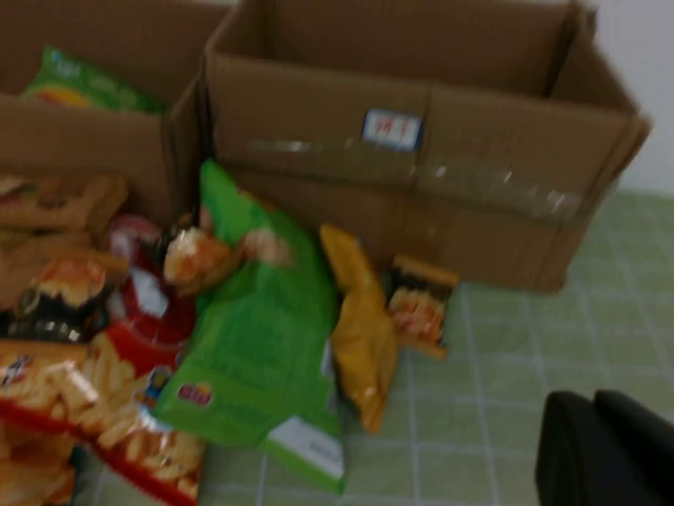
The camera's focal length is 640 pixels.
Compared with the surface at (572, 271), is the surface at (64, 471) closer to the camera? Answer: yep
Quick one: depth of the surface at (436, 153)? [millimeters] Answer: roughly 451 millimetres
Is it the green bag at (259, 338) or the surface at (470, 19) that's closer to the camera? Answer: the green bag at (259, 338)
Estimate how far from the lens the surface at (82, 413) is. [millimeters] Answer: roughly 364 millimetres
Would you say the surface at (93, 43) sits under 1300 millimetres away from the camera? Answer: yep
